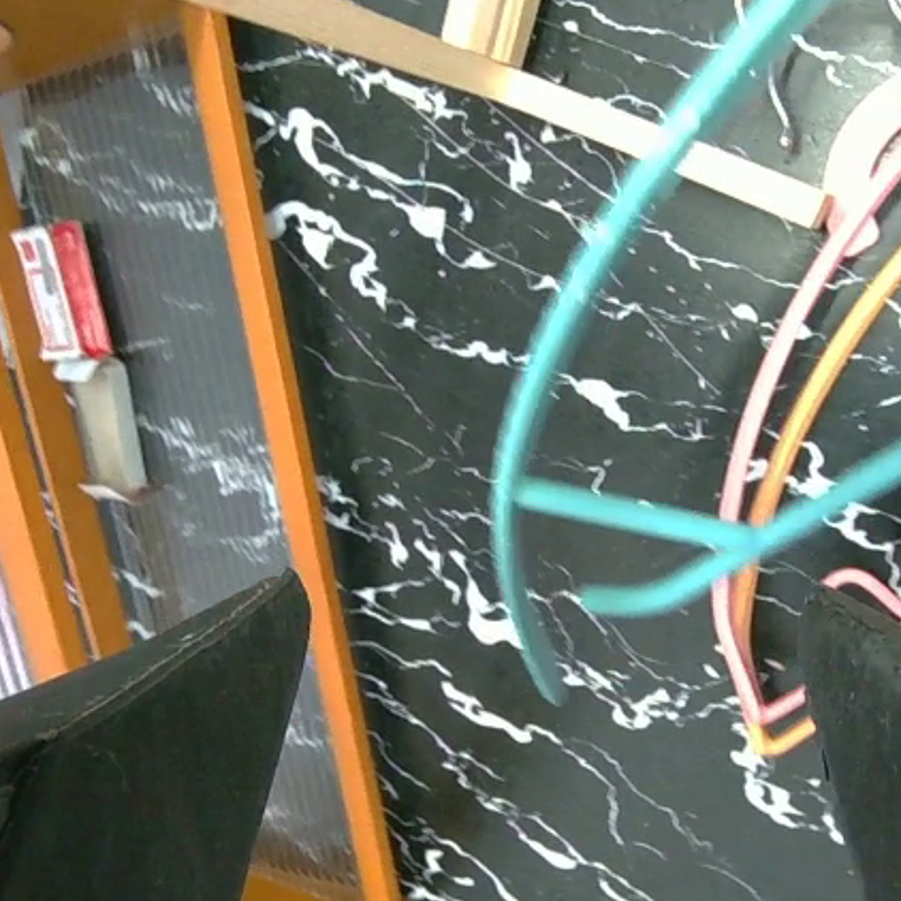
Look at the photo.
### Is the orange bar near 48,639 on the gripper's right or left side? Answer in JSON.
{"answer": "left"}

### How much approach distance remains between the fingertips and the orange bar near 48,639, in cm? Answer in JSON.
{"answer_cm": 6.3}

